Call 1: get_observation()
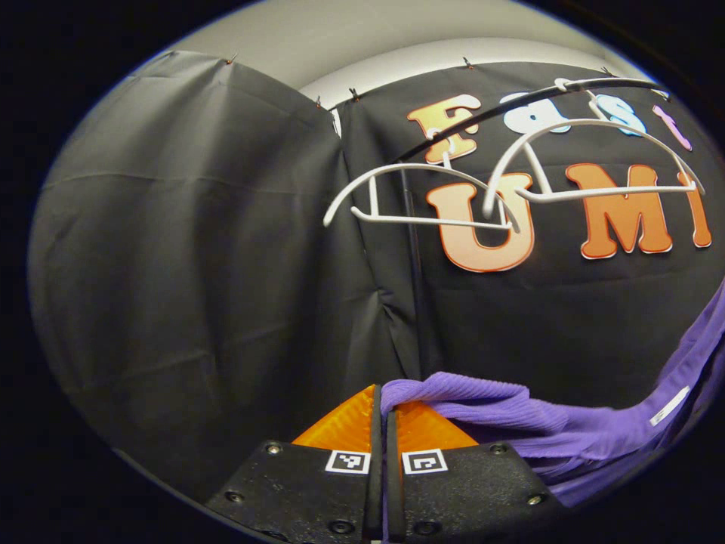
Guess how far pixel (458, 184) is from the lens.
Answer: Roughly 62.1 cm
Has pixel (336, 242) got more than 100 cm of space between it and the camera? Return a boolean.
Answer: False
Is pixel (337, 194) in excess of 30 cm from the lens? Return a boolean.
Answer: True
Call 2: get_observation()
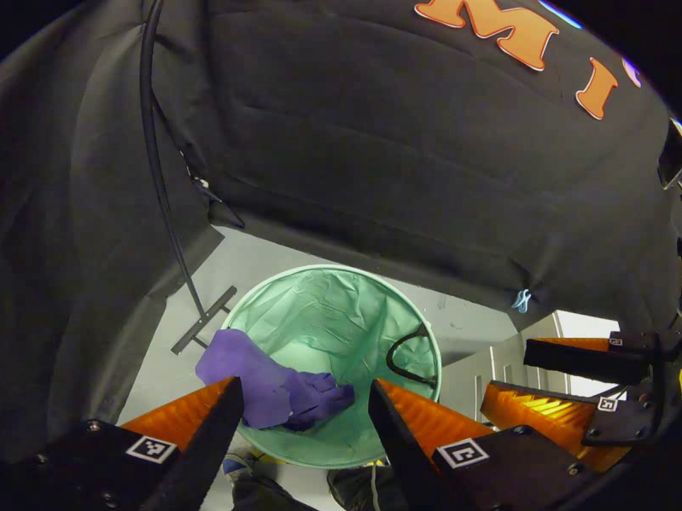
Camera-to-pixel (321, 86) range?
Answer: Roughly 56.3 cm
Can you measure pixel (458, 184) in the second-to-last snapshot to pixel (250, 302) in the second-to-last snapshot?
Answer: Roughly 65.0 cm
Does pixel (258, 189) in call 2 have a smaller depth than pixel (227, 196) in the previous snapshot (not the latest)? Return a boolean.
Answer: False
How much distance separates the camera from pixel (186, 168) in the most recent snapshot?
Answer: Roughly 85.1 cm
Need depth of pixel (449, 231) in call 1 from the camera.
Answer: Roughly 65.0 cm
